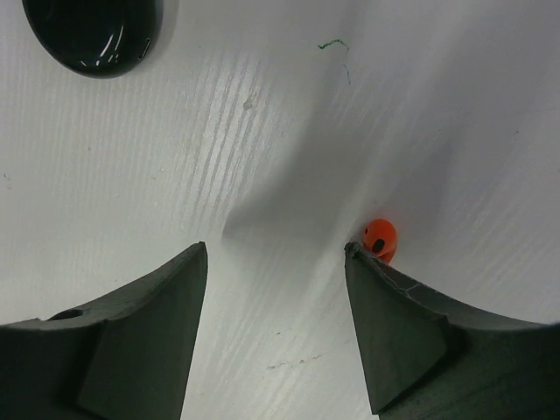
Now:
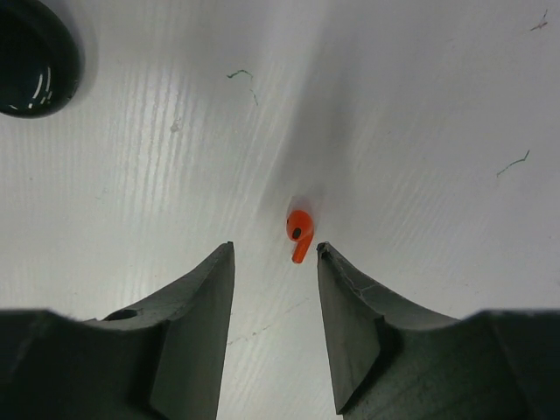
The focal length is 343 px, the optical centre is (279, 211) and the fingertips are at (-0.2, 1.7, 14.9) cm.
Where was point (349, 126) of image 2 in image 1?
[466, 119]
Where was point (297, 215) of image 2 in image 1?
[380, 224]
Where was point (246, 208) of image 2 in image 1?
[316, 209]
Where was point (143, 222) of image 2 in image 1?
[196, 211]
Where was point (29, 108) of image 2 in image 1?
[96, 66]
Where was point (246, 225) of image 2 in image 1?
[314, 229]
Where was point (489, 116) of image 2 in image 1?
out of view
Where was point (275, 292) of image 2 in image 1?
[334, 316]
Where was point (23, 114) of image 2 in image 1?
[91, 72]
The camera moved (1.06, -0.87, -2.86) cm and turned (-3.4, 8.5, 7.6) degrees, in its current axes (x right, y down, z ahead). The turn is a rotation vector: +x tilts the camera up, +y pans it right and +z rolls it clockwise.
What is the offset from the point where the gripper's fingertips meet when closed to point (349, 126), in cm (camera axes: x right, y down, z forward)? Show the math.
In image 1: (466, 119)
Lens distortion: small
Corrected for the turn = (466, 119) rotated by (3.4, -8.5, -7.6) degrees = (393, 84)
Shift in x = 393 - 349 = 44 px
Pixels from centre = 393 - 279 = 114 px
Depth = (focal length × move right - pixels from centre × move ahead) / shift = (343 × 1.06 - 114 × (-2.86)) / 44 = (363.58 - (-326.04)) / 44 = 689.62 / 44 = 15.7 cm
Right of the camera = (x - centre x) × depth / focal length = (349 - 279) × 15.7 / 343 = 3.2 cm
Down from the camera = (y - centre y) × depth / focal length = (126 - 211) × 15.7 / 343 = -3.9 cm
From the fingertips = (right, down, depth) - fingertips = (3.2, -3.9, 15.7) - (-0.2, 1.7, 14.9) = (3.4, -5.6, 0.8) cm
Between the fingers? no
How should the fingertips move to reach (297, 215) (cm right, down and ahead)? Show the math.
In image 1: (380, 224)
Lens distortion: small
Corrected for the turn = (380, 224) rotated by (3.4, -8.5, -7.6) degrees = (326, 194)
Shift in x = 326 - 297 = 29 px
Pixels from centre = 326 - 279 = 47 px
Depth = (focal length × move right - pixels from centre × move ahead) / shift = (343 × 1.06 - 47 × (-2.86)) / 29 = (363.58 - (-134.42)) / 29 = 498 / 29 = 17.2 cm
Right of the camera = (x - centre x) × depth / focal length = (297 - 279) × 17.2 / 343 = 0.9 cm
Down from the camera = (y - centre y) × depth / focal length = (215 - 211) × 17.2 / 343 = 0.2 cm
From the fingertips = (right, down, depth) - fingertips = (0.9, 0.2, 17.2) - (-0.2, 1.7, 14.9) = (1.1, -1.5, 2.3) cm
Between the fingers? no
